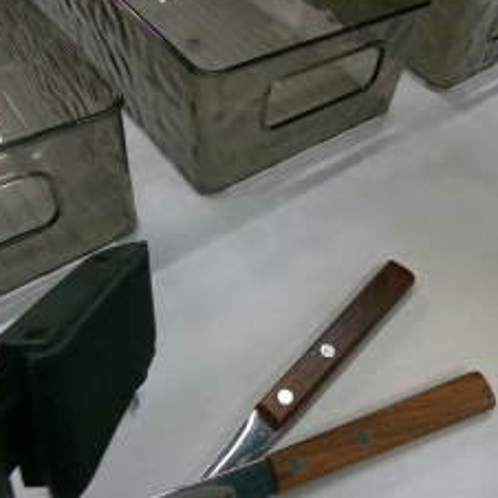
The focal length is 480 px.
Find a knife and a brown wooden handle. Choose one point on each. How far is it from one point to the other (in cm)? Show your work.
Knife: at (325, 358), depth ≈ 19.8 cm
Brown wooden handle: at (457, 399), depth ≈ 19.3 cm
Offset in the image plane ≈ 5.6 cm
Depth offset = 19.8 − 19.3 = 0.5 cm
Total distance = √(offset in the image plane² + depth offset²) = √(5.6² + 0.5²) = 5.6 cm
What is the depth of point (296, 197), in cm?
26.4
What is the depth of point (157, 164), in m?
0.265
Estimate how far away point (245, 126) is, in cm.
23.2
